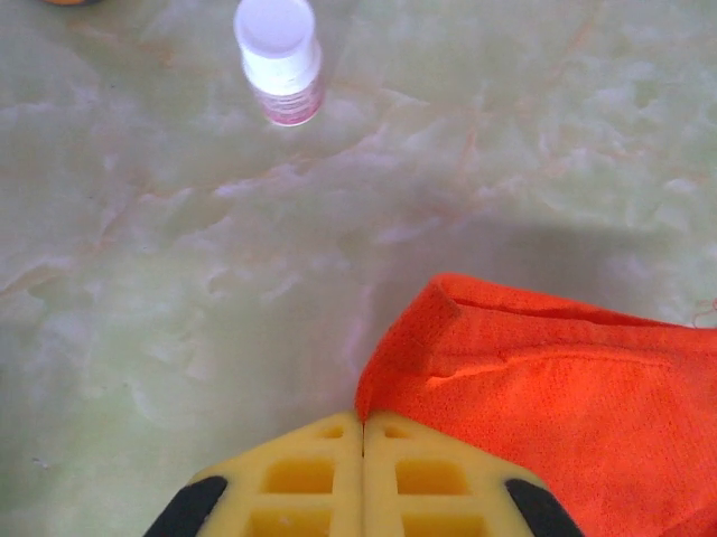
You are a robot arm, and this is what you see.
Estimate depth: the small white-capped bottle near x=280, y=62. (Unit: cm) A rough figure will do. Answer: 14 centimetres
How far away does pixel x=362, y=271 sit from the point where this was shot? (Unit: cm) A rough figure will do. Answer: 18 centimetres
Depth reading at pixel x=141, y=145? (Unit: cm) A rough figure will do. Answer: 18 centimetres
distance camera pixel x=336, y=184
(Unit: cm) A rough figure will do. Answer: 19 centimetres
